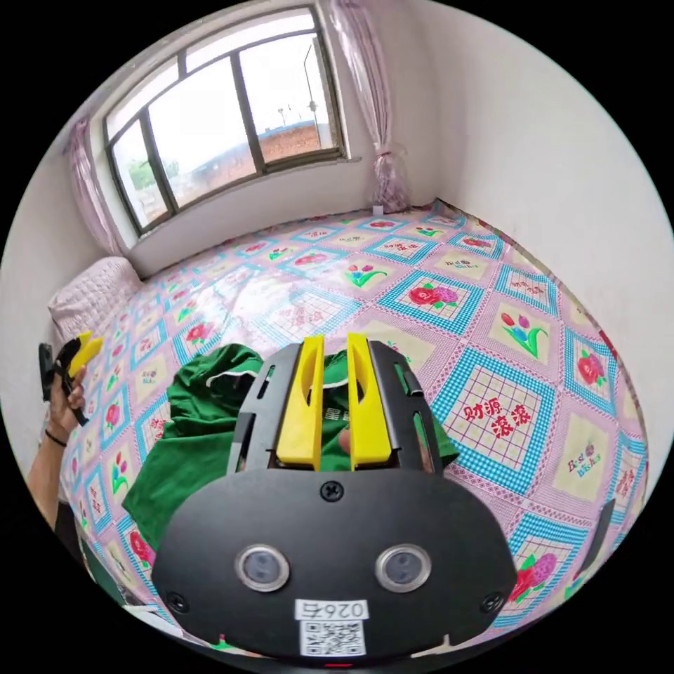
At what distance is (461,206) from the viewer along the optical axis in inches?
39.55

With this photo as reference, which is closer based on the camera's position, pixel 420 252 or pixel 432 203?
pixel 420 252

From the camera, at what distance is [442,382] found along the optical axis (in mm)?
423

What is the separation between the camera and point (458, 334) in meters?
0.499

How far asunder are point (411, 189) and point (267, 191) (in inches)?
43.56

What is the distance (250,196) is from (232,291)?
96.0 cm

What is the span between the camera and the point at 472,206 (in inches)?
35.36

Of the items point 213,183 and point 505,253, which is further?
point 213,183

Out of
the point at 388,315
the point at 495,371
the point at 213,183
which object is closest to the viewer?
the point at 495,371

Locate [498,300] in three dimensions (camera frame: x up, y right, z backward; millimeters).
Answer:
(149, 560, -548)

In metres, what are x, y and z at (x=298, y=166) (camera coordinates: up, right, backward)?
(1.323, -0.300, -1.123)

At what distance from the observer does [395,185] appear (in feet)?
3.692

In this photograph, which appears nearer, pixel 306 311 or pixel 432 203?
pixel 306 311

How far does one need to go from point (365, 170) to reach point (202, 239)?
58.61 inches

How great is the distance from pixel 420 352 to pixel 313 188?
1442mm

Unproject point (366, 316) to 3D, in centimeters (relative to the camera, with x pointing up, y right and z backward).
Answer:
(8.2, 8.6, -60.6)

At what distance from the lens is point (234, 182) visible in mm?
1199

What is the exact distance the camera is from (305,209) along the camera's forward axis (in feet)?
4.410

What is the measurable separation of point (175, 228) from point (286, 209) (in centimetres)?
108.0

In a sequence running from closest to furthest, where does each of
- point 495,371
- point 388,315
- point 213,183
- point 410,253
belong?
point 495,371, point 388,315, point 410,253, point 213,183

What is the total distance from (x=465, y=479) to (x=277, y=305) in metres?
0.768

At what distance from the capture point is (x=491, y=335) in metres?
0.473

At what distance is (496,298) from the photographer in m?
0.557
